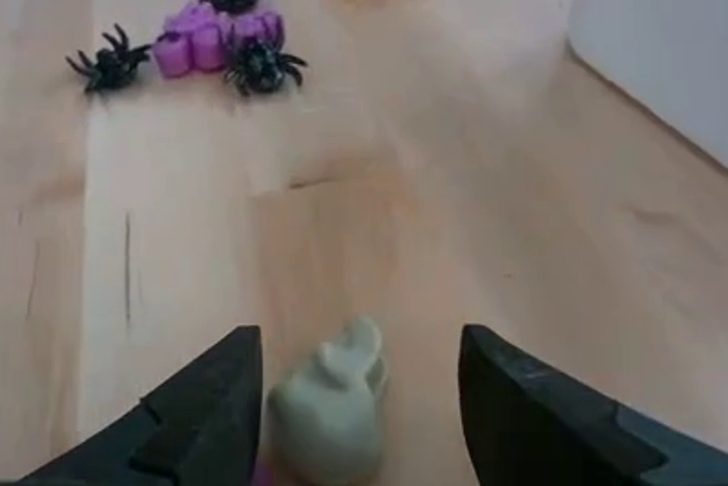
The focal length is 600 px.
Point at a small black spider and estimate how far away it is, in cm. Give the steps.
Position in the image: (260, 64)
Edge pixels: (227, 64), (296, 67)
Size in pixels = √((296 - 227)² + (67 - 64)²) = 69 px
Actual size ≈ 2.4 cm
Distance from the camera = focal length · actual size / size in pixels = 600 · 2.4 / 69 = 20.9 cm
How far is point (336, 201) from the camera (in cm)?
15.8
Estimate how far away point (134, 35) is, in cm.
22.3
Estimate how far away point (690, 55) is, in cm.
15.7
